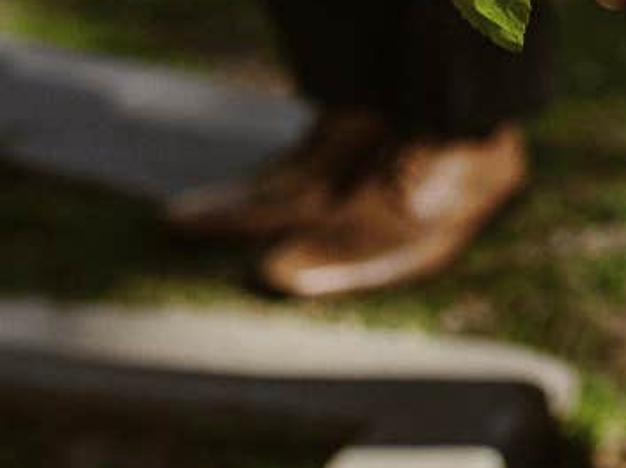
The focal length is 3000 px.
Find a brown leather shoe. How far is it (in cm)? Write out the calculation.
Pixel: (401, 218)
Endpoints: (270, 286), (525, 148)
Apparent size = sqrt((525 - 270)^2 + (286 - 148)^2) = 290 px
Actual size ≈ 23.3 cm
Depth = focal length * actual size / apparent size = 3000 * 23.3 / 290 = 241.0 cm
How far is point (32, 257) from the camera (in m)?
2.476
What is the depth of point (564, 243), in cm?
244.9
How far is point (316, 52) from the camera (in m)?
2.392
